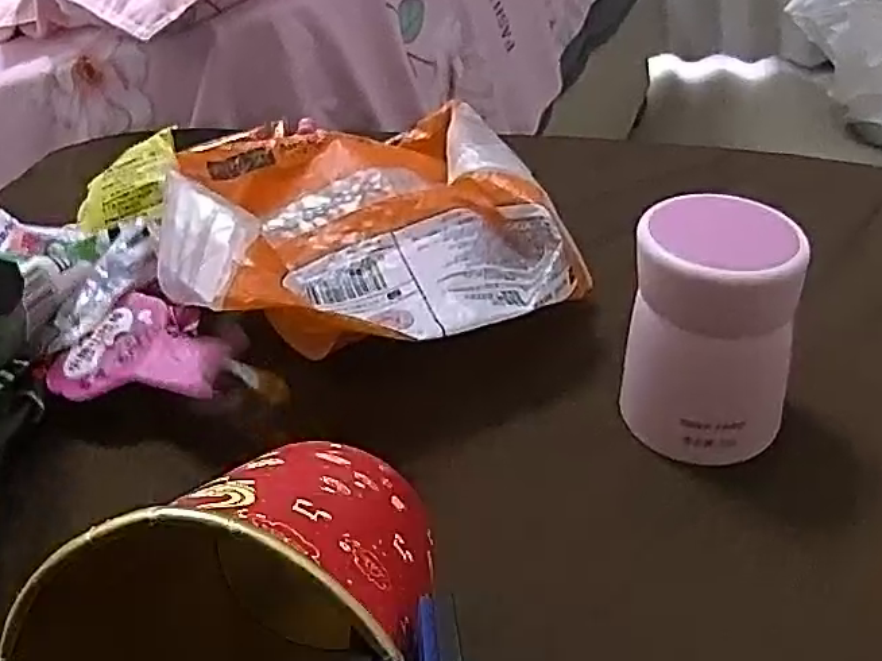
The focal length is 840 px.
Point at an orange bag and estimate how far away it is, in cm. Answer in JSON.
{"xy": [428, 231], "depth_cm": 29.6}
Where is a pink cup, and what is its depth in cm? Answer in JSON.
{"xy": [719, 261], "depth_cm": 20.4}
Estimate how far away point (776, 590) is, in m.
0.199
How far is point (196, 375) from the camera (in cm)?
27.2
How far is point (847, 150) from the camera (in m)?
1.468
